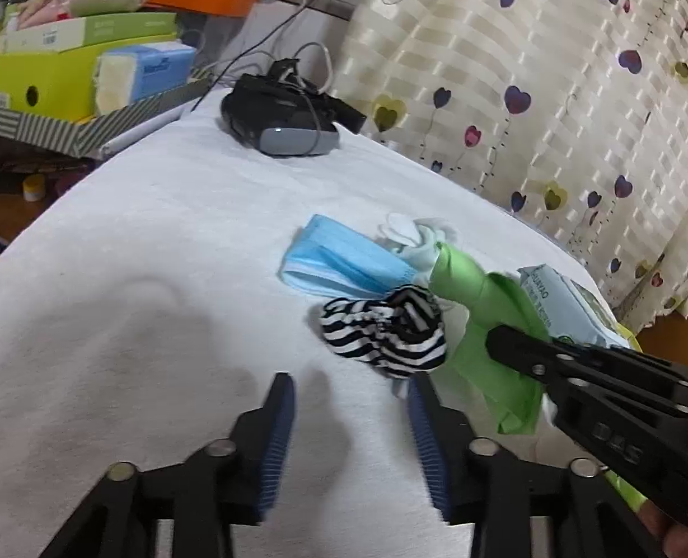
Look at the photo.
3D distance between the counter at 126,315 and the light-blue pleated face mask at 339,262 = 0.136 metres
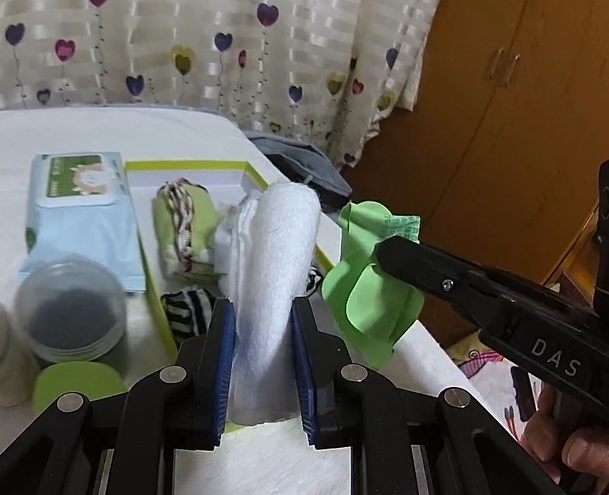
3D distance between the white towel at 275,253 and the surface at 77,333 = 0.116 metres
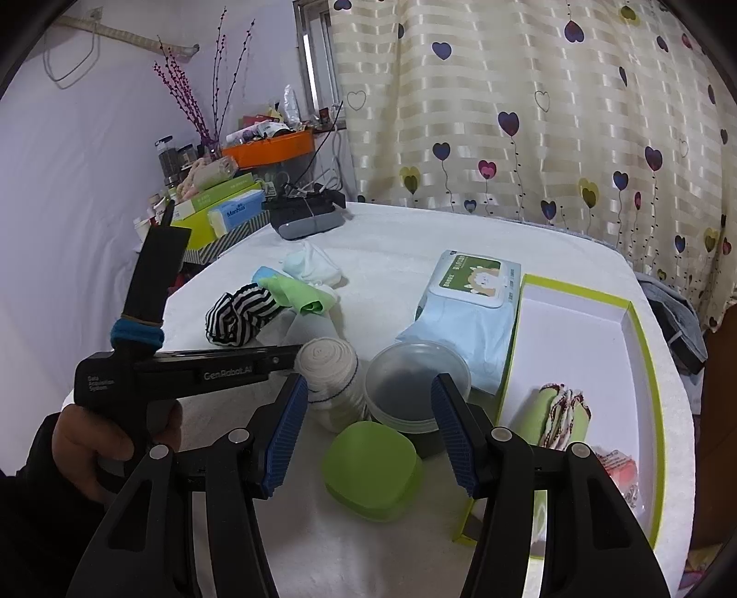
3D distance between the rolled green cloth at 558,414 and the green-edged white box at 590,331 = 0.171 metres
